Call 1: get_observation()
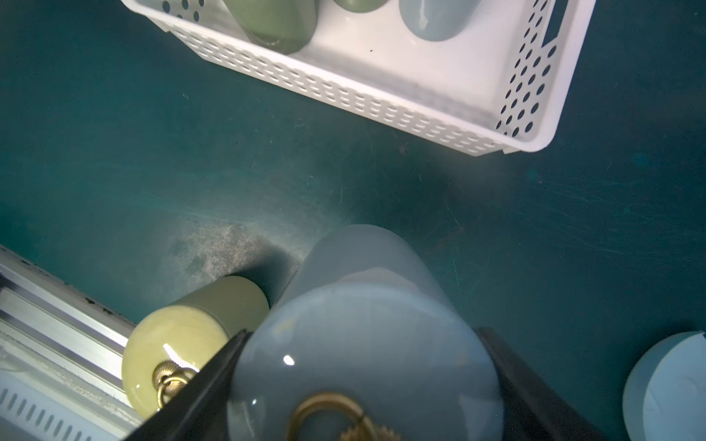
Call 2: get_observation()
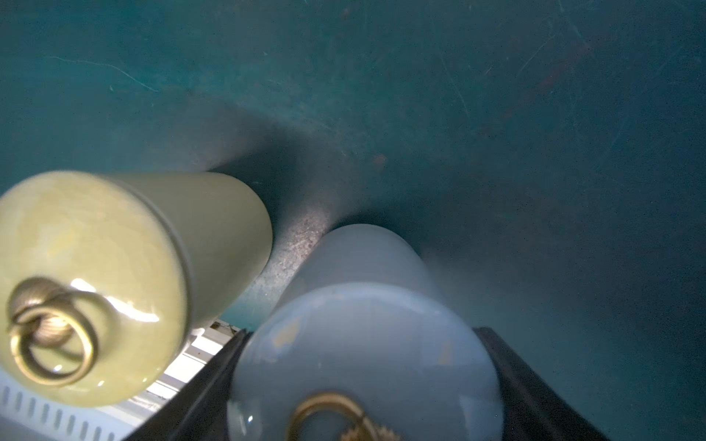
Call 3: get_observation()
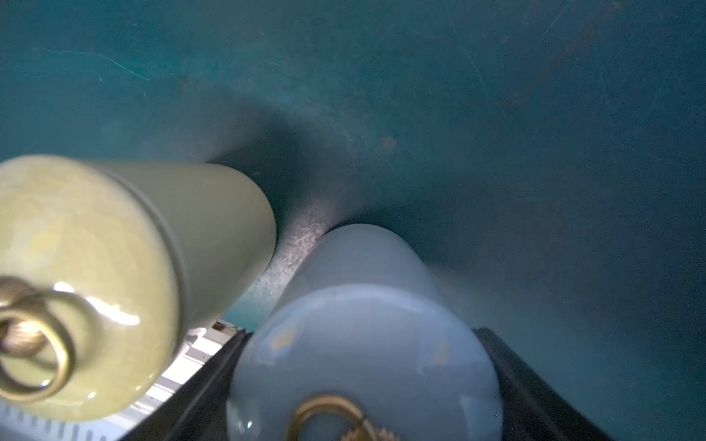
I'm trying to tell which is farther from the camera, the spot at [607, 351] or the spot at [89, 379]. the spot at [607, 351]
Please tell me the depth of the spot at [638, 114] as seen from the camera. 14.5 cm
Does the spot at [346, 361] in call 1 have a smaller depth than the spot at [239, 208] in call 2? yes
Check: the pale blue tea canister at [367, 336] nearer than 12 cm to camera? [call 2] yes
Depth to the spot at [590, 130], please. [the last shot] 14.8 cm
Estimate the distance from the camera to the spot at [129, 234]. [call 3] 7.3 cm
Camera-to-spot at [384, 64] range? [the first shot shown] 26.8 cm
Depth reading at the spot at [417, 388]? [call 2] 6.3 cm
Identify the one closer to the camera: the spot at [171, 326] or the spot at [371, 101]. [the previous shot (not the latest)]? the spot at [171, 326]
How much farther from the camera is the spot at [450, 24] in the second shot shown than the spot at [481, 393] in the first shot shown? 9.0 cm
